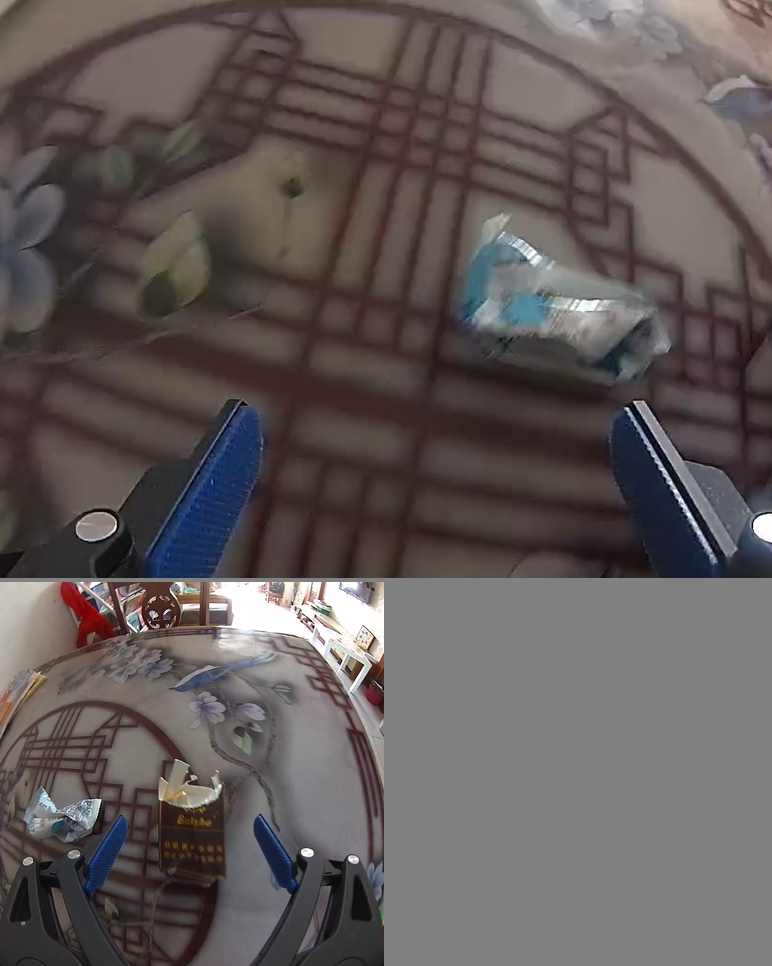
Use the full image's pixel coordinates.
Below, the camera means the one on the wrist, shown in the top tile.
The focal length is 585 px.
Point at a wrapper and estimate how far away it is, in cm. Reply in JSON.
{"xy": [556, 312], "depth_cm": 17.6}
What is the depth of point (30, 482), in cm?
14.4
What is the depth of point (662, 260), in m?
0.249
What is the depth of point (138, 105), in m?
0.224
